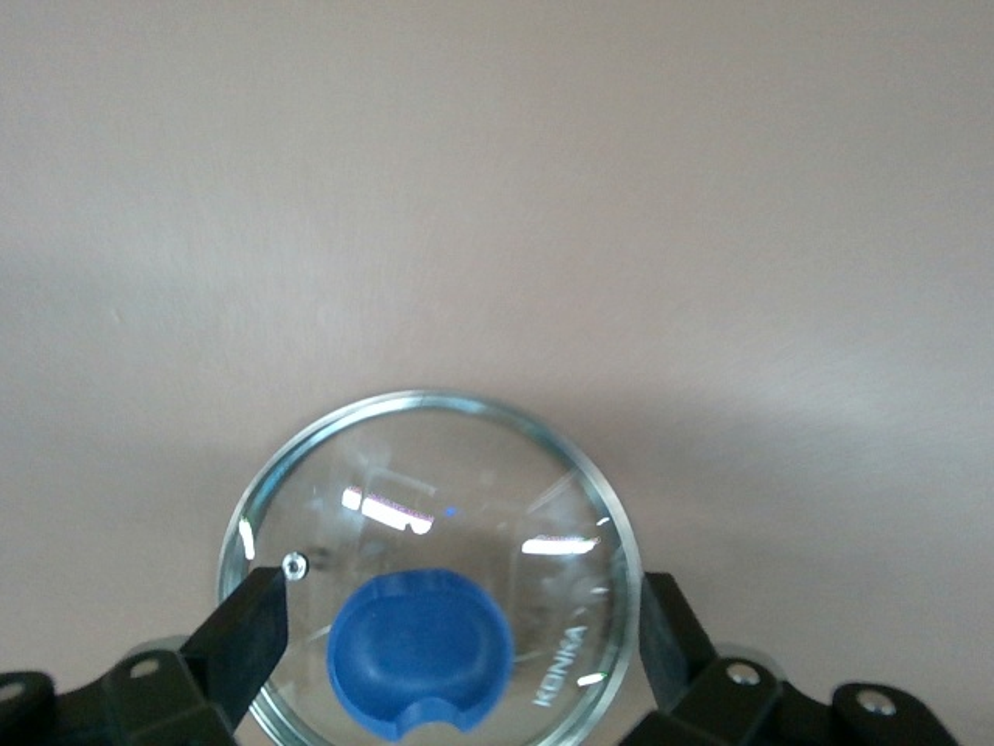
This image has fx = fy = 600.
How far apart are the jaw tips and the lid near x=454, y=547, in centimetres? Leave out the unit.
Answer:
9.2
